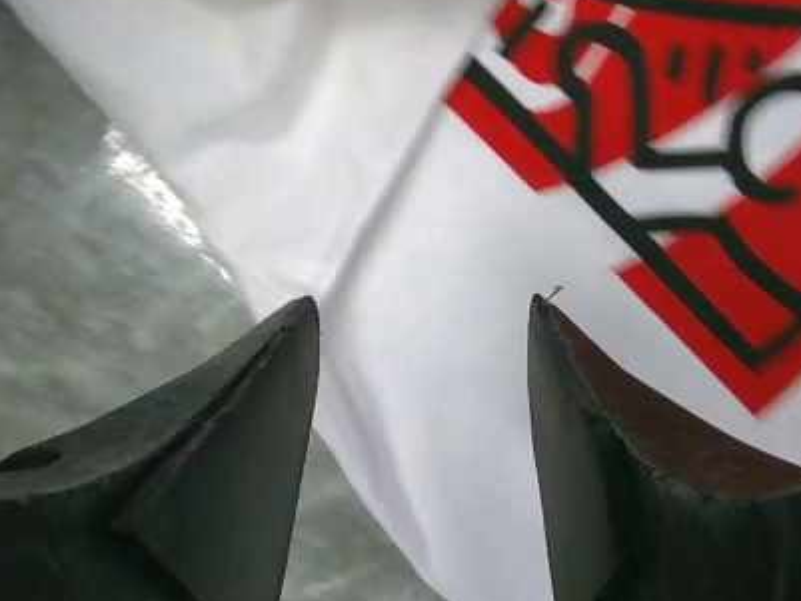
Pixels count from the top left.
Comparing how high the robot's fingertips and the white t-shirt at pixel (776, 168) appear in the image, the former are lower.
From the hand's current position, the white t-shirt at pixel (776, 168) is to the right.
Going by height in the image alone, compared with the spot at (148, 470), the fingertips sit higher.
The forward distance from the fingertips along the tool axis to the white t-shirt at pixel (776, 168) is 9.4 cm.
